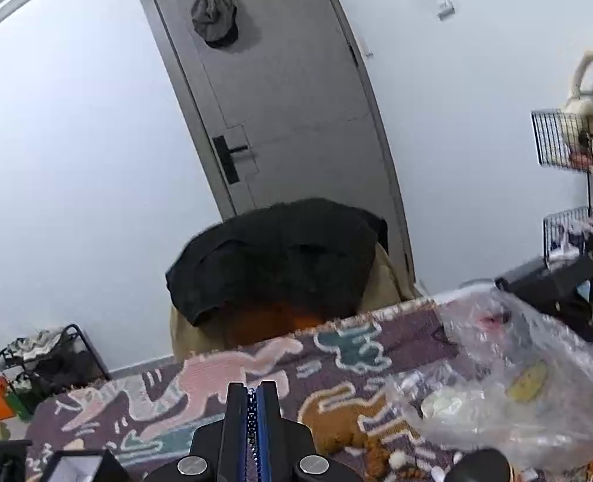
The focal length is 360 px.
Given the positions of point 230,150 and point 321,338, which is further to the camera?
point 230,150

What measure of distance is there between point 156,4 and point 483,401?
1.921m

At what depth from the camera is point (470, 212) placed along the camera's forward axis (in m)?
1.150

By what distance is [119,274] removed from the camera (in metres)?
1.767

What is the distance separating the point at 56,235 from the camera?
165.3 centimetres

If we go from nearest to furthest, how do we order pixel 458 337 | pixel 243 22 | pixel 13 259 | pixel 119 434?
pixel 458 337 → pixel 119 434 → pixel 243 22 → pixel 13 259

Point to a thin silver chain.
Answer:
(252, 416)

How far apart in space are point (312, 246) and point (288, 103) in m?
1.112

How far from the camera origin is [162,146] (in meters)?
1.630

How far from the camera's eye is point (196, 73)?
5.092 feet

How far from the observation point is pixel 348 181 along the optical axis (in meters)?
1.790

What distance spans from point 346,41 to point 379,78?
0.277 meters

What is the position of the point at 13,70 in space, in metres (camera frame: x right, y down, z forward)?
(-1.446, -1.016, 1.366)

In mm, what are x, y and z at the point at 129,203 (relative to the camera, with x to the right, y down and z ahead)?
(-818, -211, 1677)

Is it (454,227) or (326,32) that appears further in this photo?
(326,32)

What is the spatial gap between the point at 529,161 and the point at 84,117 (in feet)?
5.991

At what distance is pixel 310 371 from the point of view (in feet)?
1.660

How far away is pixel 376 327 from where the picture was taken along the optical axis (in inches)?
21.50
